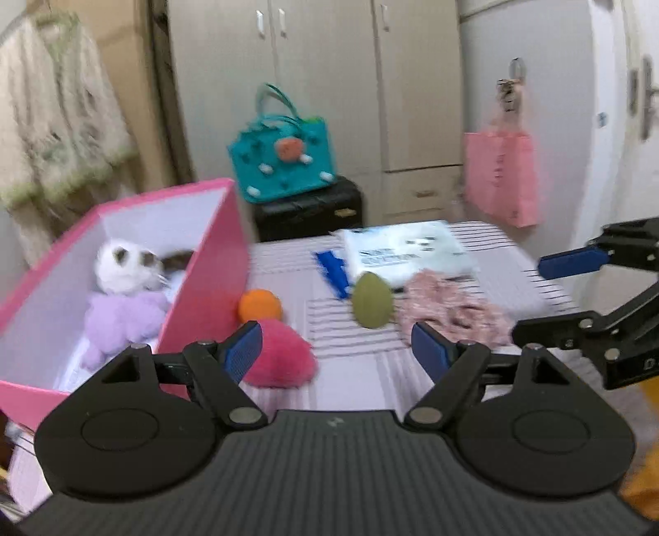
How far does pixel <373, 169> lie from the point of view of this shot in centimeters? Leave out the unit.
114.0

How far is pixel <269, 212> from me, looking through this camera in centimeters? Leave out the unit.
91.0

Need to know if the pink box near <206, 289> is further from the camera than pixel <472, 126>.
no

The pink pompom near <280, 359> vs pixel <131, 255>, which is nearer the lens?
pink pompom near <280, 359>

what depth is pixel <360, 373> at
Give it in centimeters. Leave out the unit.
23.4

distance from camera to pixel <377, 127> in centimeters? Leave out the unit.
105.6

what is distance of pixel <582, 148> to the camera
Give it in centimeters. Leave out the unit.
52.5

